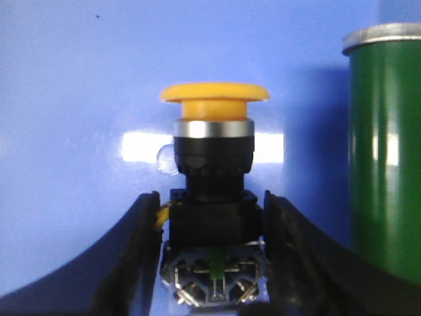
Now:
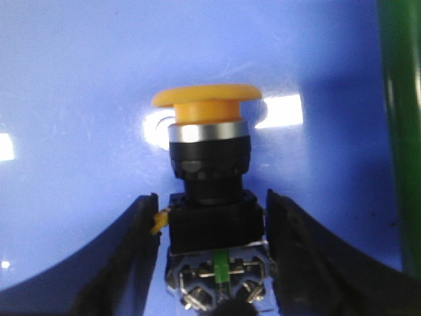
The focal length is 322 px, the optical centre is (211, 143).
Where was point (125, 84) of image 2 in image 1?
[134, 110]
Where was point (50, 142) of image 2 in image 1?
[59, 154]
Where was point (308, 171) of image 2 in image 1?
hidden
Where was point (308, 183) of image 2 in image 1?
hidden
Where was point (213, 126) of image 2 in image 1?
moved
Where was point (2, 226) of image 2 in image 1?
[2, 228]
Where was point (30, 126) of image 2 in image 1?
[42, 138]
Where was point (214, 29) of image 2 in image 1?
[216, 74]
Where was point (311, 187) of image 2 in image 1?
hidden
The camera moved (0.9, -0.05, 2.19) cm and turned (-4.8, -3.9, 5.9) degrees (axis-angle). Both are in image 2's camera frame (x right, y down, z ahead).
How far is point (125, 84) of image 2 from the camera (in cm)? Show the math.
Match in image 1: (134, 110)
Lens distortion: small
With the camera's turn undone = (134, 110) rotated by (4.8, 3.9, -5.9) degrees = (152, 90)
Disparity in x = 152 - 125 = 27 px
Pixels from centre = 152 - 211 = -59 px
Depth = (focal length * move right - pixels from centre * move ahead) / disparity = (322 * 0.9 - (-59) * 2.19) / 27 = (289.8 - (-129.21)) / 27 = 419.01 / 27 = 15.5 cm
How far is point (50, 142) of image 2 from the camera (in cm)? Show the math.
Match in image 1: (59, 154)
Lens distortion: small
With the camera's turn undone = (59, 154) rotated by (4.8, 3.9, -5.9) degrees = (86, 141)
Disparity in x = 86 - 50 = 36 px
Pixels from centre = 86 - 211 = -125 px
Depth = (focal length * move right - pixels from centre * move ahead) / disparity = (322 * 0.9 - (-125) * 2.19) / 36 = (289.8 - (-273.75)) / 36 = 563.55 / 36 = 15.7 cm
